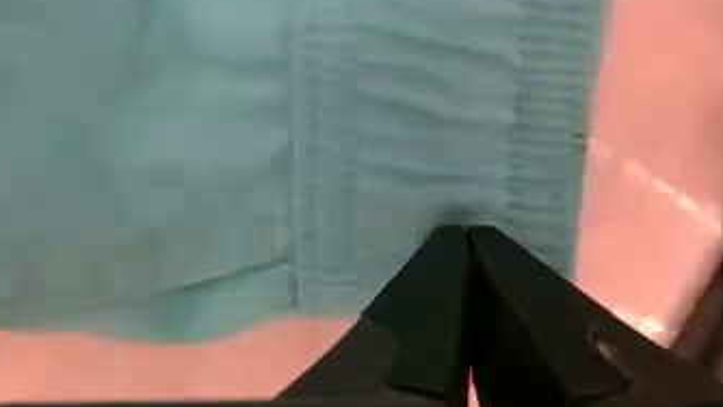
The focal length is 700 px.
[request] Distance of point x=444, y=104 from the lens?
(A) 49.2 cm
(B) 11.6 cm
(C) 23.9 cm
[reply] (B) 11.6 cm
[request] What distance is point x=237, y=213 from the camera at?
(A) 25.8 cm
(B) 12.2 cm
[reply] (B) 12.2 cm
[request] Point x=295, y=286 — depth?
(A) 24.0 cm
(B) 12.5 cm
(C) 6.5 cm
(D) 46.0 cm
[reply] (B) 12.5 cm
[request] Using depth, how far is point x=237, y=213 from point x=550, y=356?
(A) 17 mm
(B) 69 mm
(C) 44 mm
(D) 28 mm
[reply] (B) 69 mm
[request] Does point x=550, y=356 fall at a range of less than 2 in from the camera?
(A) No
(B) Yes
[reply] (A) No
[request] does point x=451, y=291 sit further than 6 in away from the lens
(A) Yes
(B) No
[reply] (B) No
